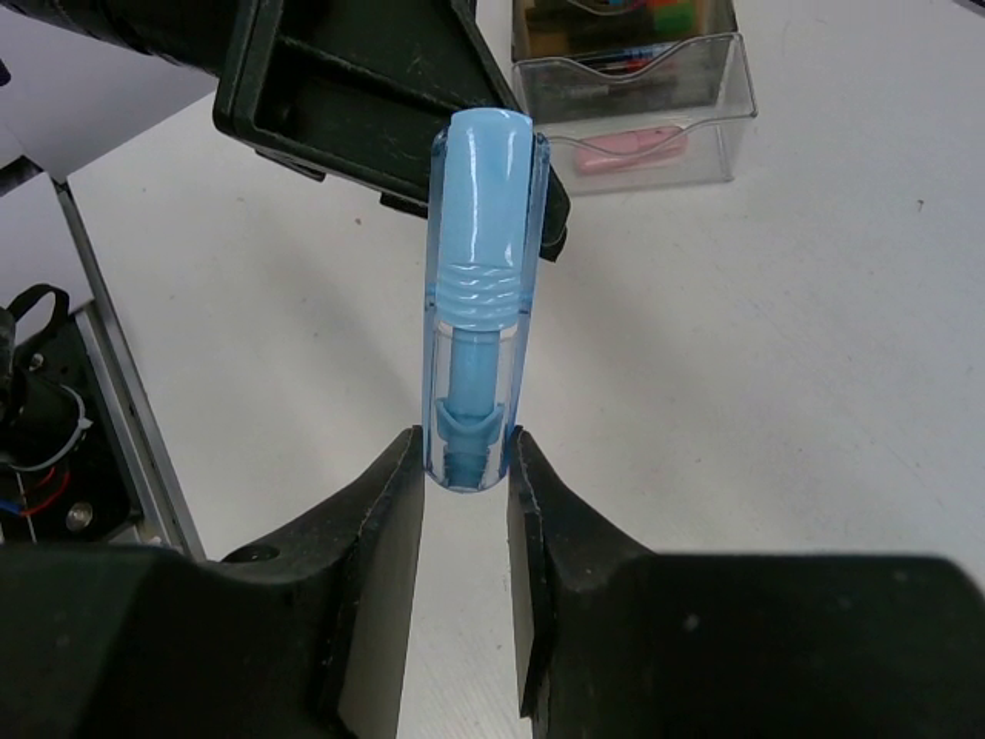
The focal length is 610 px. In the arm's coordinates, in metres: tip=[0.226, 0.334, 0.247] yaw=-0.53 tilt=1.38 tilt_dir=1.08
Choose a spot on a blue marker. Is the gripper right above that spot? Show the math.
Blue marker: pixel (490, 165)
Spot straight below the gripper: (467, 445)
Gap right in the image ≈ 0.014 m
Gap up in the image ≈ 0.044 m
Image right, in the arm's axes = (cos(yaw), sin(yaw)) = (cos(-0.53), sin(-0.53)) = (0.863, -0.506)
Image up, in the arm's axes = (-sin(yaw), cos(yaw)) = (0.506, 0.863)
Move = gap right × image right + gap up × image up = 0.014 × (0.863, -0.506) + 0.044 × (0.506, 0.863) = (0.034, 0.031) m
Target = tip + move = (0.226, 0.334) + (0.034, 0.031) = (0.260, 0.365) m
Length of the move = √(0.034² + 0.031²) = 0.046 m
Lined up (within 0.02 m)? 0.046 ≥ 0.02, so no
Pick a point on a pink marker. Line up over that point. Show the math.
Pink marker: pixel (624, 145)
Spot straight below the gripper: (467, 445)
Gap right in the image ≈ 0.070 m
Gap up in the image ≈ 0.317 m
Image right, in the arm's axes = (cos(yaw), sin(yaw)) = (cos(-0.53), sin(-0.53)) = (0.863, -0.506)
Image up, in the arm's axes = (-sin(yaw), cos(yaw)) = (0.506, 0.863)
Move = gap right × image right + gap up × image up = 0.070 × (0.863, -0.506) + 0.317 × (0.506, 0.863) = (0.221, 0.238) m
Target = tip + move = (0.226, 0.334) + (0.221, 0.238) = (0.447, 0.572) m
Length of the move = √(0.221² + 0.238²) = 0.325 m
Lined up before the move (within 0.02 m)? 0.325 ≥ 0.02, so no
